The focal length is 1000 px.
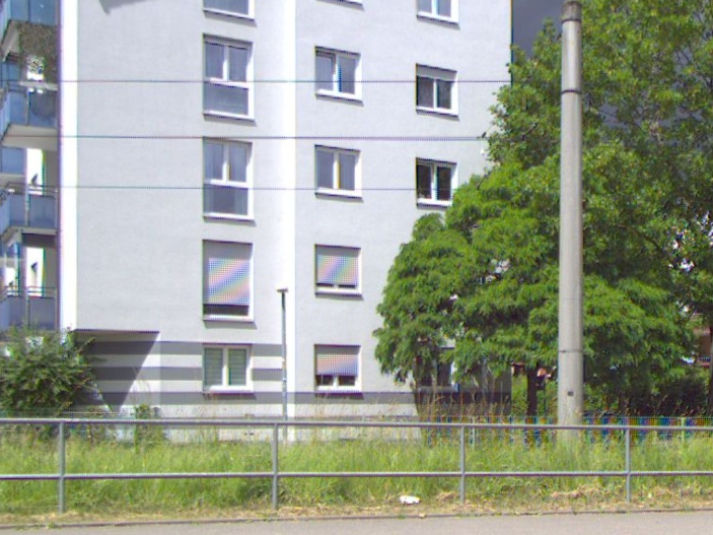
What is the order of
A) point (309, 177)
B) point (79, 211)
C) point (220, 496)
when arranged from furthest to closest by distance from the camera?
point (309, 177), point (79, 211), point (220, 496)

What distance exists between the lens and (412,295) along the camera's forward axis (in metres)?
25.0

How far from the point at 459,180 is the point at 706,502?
729 inches

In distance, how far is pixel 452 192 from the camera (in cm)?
2767

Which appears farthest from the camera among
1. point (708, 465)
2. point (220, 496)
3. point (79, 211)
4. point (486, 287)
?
point (79, 211)

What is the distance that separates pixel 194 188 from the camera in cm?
2781

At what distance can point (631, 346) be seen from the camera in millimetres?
23770

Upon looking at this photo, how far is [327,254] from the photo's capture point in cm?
2877

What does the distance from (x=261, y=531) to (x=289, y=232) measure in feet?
66.5

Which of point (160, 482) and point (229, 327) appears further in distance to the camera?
point (229, 327)

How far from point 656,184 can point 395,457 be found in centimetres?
1650

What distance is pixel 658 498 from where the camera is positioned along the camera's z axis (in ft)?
35.1

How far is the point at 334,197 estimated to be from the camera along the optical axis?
28983mm

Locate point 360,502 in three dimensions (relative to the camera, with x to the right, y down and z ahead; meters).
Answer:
(0.04, 2.29, 10.01)

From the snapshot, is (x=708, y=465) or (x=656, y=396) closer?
(x=708, y=465)

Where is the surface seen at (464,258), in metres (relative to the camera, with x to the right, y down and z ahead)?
(2.61, -0.21, 24.31)

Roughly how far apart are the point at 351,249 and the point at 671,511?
64.4 feet

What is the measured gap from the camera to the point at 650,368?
80.2ft

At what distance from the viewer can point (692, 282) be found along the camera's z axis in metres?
24.1

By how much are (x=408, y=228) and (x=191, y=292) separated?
613cm

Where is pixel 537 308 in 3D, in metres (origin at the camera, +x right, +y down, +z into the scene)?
(4.23, 0.91, 23.24)

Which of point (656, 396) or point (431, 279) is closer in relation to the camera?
point (431, 279)

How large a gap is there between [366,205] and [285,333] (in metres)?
4.33
